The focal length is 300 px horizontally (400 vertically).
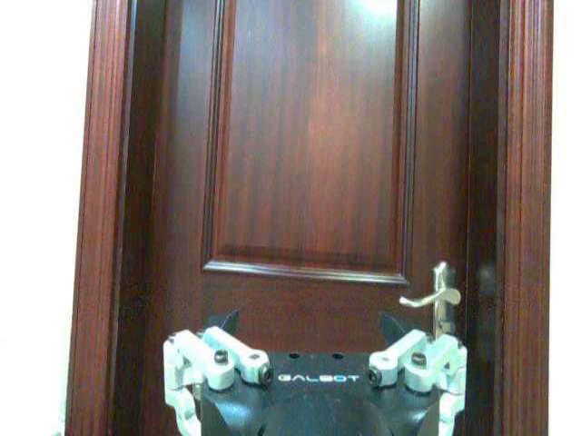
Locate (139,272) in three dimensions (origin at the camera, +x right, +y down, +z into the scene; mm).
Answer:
(-312, 75, 588)

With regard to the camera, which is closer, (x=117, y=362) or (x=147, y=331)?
(x=117, y=362)

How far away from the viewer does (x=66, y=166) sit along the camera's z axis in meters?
0.551

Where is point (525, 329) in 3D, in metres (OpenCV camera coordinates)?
(0.380, 0.131, 0.481)

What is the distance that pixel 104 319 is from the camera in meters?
0.522

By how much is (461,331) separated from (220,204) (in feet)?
1.741

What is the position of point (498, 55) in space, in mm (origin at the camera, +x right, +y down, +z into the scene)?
(376, -231, 536)

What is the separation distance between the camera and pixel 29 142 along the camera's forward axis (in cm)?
55.6

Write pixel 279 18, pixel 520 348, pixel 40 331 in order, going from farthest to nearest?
1. pixel 279 18
2. pixel 40 331
3. pixel 520 348

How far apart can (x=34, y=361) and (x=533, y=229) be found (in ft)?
2.882

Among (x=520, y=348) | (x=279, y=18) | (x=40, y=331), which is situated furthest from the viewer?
(x=279, y=18)

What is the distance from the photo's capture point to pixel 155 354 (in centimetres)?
61.7

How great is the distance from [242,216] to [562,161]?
58.9 cm

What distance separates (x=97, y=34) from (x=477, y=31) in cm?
74.6

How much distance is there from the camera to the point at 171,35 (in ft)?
2.083

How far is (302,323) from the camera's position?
60.9cm

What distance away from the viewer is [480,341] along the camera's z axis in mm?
540

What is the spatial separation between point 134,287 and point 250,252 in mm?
231

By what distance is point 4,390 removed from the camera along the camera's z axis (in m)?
0.515

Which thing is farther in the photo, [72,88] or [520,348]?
[72,88]

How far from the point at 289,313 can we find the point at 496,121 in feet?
1.575

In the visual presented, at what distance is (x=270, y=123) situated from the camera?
2.054 feet
